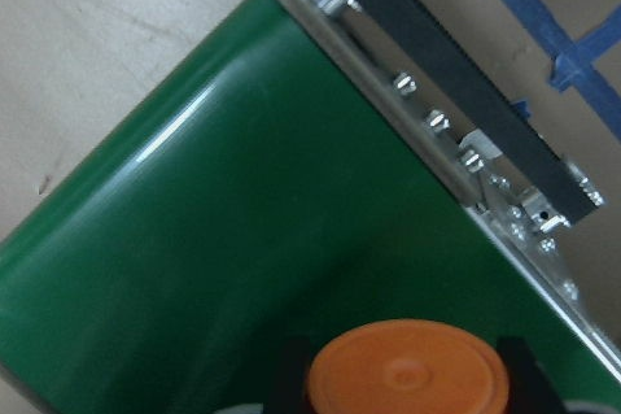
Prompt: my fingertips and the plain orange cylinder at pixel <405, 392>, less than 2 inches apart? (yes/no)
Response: Yes

